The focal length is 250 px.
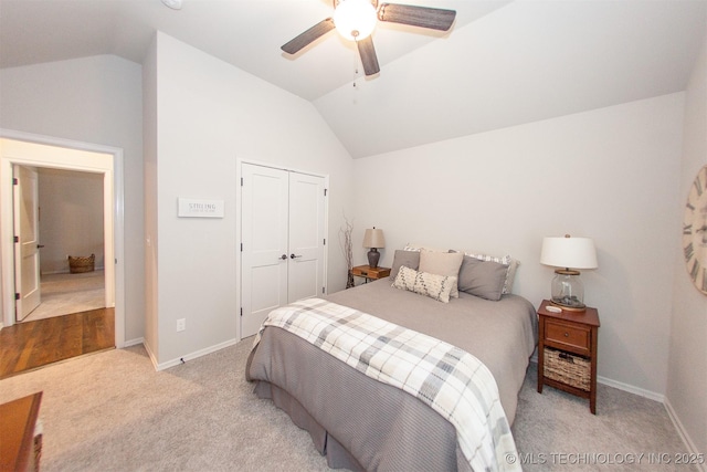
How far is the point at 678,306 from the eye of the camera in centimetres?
182

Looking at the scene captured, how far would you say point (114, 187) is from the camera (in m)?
2.58

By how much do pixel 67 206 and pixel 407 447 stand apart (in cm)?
895

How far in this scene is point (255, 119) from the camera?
2.90 meters

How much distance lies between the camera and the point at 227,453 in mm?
1492

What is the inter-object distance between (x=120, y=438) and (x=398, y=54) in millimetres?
3686

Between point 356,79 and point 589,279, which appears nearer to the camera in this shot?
point 589,279

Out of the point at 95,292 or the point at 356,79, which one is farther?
the point at 95,292

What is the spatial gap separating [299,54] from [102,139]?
7.06 feet

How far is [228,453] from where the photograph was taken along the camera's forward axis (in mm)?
1492

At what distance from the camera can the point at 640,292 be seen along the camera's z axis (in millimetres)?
2066

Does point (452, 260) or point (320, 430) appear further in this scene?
point (452, 260)

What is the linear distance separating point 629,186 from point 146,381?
439 centimetres

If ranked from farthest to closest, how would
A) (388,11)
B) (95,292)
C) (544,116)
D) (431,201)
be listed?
(95,292), (431,201), (544,116), (388,11)

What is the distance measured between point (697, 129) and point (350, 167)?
342 centimetres

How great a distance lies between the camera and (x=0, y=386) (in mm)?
1995

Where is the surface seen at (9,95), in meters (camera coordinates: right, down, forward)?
(-2.86, -1.16, 2.09)

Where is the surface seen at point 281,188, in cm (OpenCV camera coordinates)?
(-92, -61, 321)

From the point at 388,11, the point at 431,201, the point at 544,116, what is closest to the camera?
the point at 388,11

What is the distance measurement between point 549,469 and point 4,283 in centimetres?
533

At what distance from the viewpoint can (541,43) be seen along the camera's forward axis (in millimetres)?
1966

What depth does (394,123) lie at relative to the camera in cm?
321

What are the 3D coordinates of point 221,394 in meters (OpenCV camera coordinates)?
(-1.05, 1.26, 2.01)
